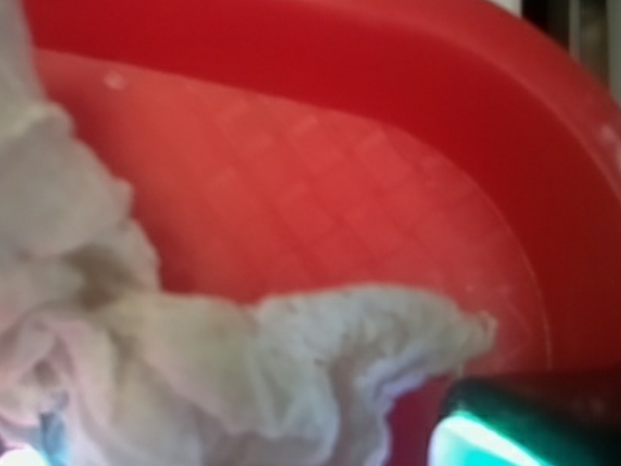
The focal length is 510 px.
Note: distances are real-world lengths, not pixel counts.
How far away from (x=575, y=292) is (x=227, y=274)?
0.055 m

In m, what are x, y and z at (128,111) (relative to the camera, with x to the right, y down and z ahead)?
(-0.028, -0.019, 0.079)

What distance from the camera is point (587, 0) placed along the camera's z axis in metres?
0.109

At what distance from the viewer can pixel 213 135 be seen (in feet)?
0.265

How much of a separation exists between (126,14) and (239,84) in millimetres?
20

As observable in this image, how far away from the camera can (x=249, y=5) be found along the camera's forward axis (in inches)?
2.88

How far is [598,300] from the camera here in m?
0.081

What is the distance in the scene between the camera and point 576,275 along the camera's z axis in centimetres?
8.3

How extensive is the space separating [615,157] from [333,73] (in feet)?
0.141

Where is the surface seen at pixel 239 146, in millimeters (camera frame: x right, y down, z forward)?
(-11, -14, 81)

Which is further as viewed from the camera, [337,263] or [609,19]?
[609,19]

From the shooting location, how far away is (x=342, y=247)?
8.2cm

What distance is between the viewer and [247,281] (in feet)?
0.254

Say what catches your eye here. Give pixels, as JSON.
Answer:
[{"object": "white paper", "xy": [92, 359]}]

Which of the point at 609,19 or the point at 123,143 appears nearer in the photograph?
the point at 123,143

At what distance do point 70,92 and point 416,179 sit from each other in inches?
2.25

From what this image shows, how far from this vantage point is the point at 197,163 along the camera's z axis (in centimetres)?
7.9
